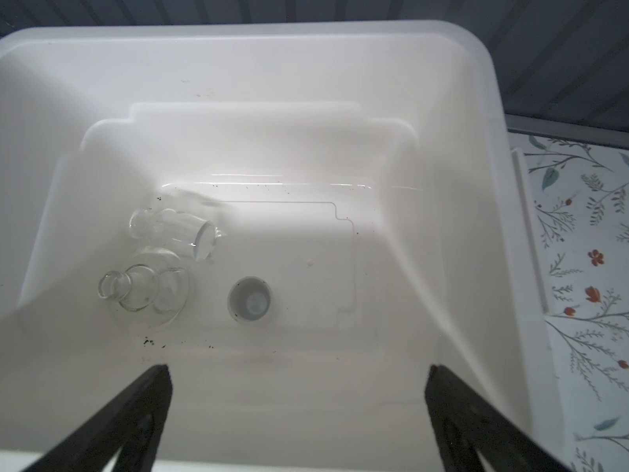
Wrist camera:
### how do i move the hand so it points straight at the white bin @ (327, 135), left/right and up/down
0.029 meters to the right; 0.051 meters up

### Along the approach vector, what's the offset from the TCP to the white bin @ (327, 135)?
0.196 meters

